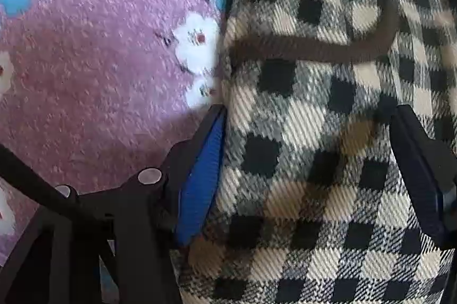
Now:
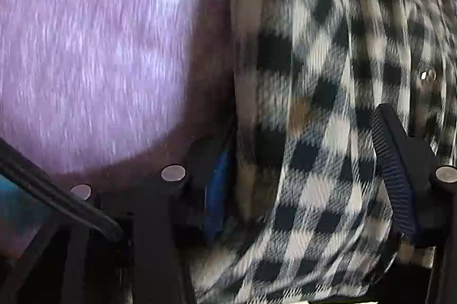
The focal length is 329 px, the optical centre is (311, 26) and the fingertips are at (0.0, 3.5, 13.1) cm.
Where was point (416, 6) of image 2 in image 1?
out of view
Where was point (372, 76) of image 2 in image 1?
[455, 135]
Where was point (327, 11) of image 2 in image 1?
[353, 97]
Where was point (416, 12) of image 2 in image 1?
out of view
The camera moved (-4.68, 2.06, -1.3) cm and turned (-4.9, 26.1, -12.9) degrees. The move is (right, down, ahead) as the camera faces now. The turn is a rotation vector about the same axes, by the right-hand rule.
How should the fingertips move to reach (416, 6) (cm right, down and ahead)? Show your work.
Match in image 1: out of view, so can't triangulate
Depth by eye ≈ 27.2 cm
Right of the camera ≈ 9.0 cm
Down from the camera ≈ -1.7 cm
From the fingertips = (right, down, depth) - fingertips = (9.0, -1.7, 27.2) - (0.0, 3.5, 13.1) = (9.0, -5.2, 14.1) cm
Would the fingertips close on that exact spot? no
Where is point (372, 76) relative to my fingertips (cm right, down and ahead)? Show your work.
Match in image 1: (455, 135)
Lens distortion: too large to triangulate
Depth by eye ≈ 18.4 cm
Right of the camera = (x - centre x) × depth / focal length = (372 - 311) × 18.4 / 329 = 3.4 cm
Down from the camera = (y - centre y) × depth / focal length = (76 - 26) × 18.4 / 329 = 2.8 cm
From the fingertips = (right, down, depth) - fingertips = (3.4, 2.8, 18.4) - (0.0, 3.5, 13.1) = (3.4, -0.7, 5.3) cm
Would the fingertips close on that exact spot? no
